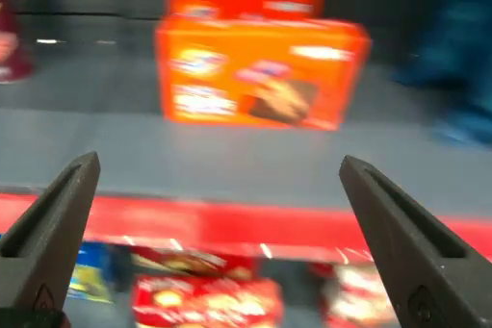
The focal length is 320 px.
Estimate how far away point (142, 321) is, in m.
0.540
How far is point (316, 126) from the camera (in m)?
0.344
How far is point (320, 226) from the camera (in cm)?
26.1
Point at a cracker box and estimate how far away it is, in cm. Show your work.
Pixel: (192, 307)
Edges: (133, 305), (282, 309)
Apparent size = sqrt((282 - 133)^2 + (309 - 305)^2) = 149 px
True size ≈ 24.0 cm
Distance = focal length * true size / apparent size = 320 * 24.0 / 149 = 51.5 cm
